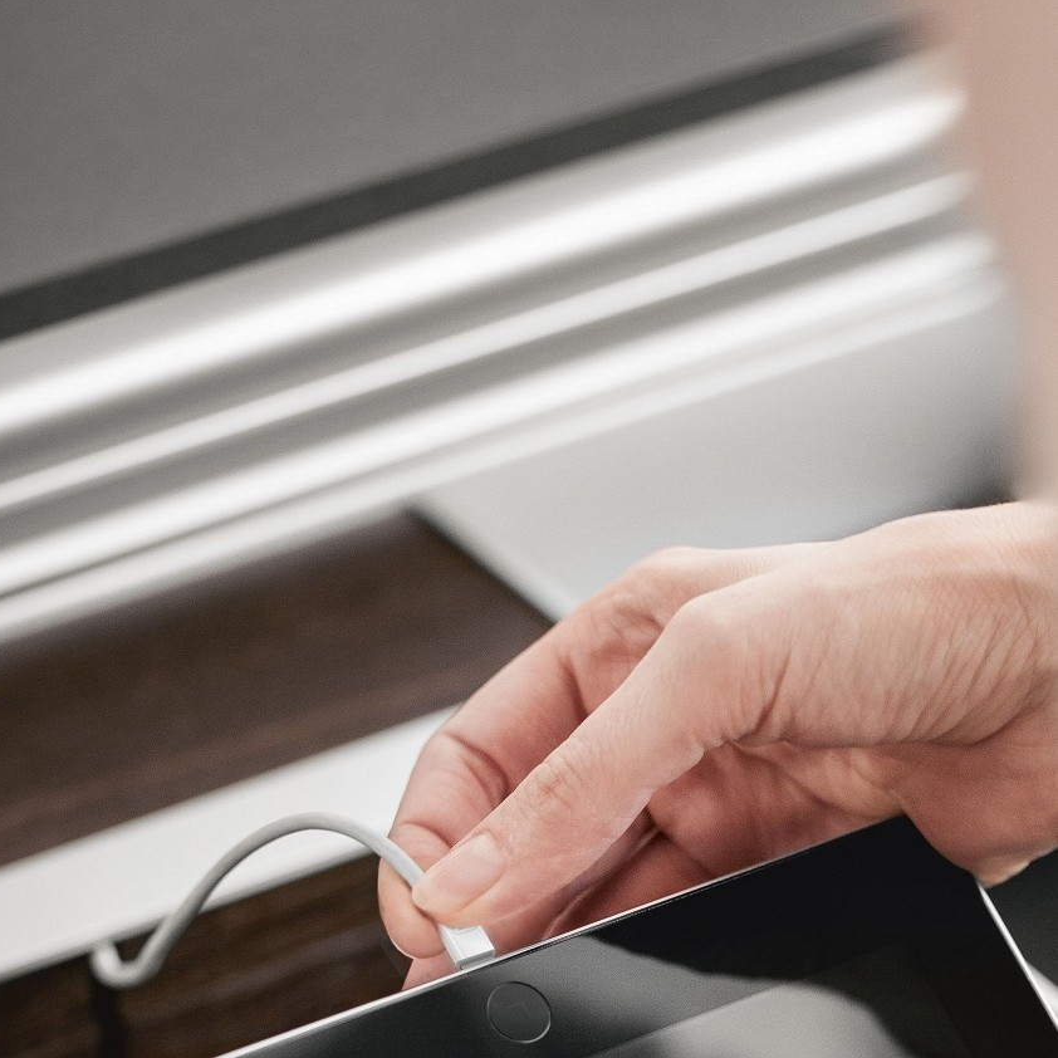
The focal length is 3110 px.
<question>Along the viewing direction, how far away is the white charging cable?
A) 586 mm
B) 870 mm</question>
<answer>A</answer>
